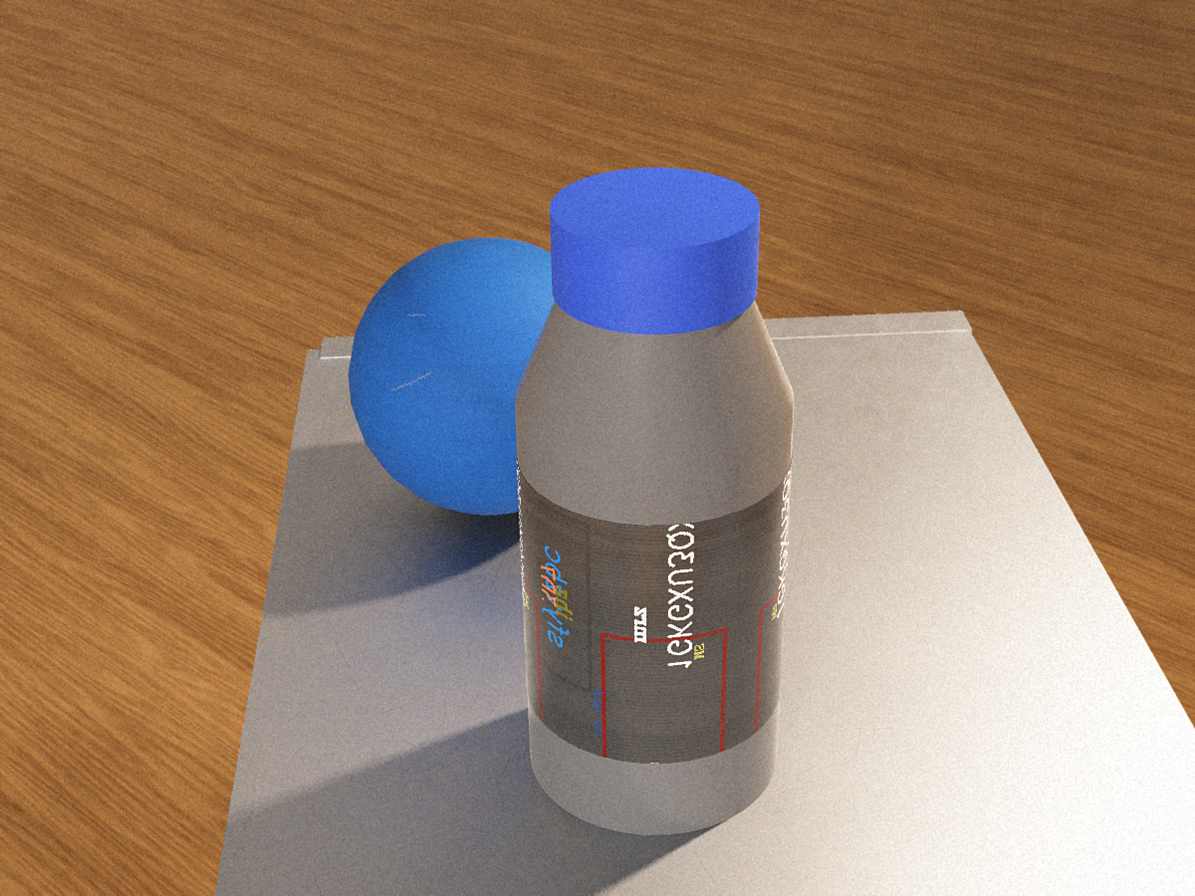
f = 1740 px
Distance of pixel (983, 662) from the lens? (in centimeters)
about 31.9 cm
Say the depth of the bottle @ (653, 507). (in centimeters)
about 25.0 cm
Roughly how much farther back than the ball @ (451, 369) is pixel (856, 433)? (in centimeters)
about 6.2 cm
